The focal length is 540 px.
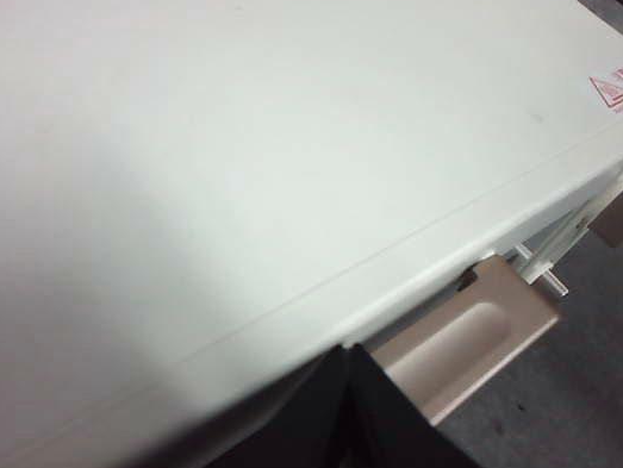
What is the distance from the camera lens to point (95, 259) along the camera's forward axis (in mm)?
121

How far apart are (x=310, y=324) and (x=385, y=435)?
0.041 m

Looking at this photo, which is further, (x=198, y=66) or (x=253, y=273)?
(x=198, y=66)

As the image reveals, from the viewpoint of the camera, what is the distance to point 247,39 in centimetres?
16.7

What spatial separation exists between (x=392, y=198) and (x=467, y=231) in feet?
0.070

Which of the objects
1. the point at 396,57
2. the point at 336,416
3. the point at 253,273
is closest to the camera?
the point at 336,416

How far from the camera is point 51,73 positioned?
0.486ft

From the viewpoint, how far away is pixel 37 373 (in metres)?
0.107

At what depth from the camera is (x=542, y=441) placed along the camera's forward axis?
332 millimetres

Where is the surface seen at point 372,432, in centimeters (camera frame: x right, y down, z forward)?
(0.9, 3.0, 8.3)

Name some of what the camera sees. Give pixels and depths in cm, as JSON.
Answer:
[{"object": "handle", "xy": [472, 339], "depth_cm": 13.9}]

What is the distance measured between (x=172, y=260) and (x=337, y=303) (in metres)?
0.038

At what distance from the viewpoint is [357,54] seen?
17.3cm

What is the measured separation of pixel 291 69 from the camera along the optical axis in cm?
16.3

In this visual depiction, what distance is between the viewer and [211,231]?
0.128 m

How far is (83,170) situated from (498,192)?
4.22 inches

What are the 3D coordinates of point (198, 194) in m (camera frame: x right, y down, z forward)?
(-0.027, -0.010, 0.133)

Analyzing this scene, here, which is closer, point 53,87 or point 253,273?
point 253,273
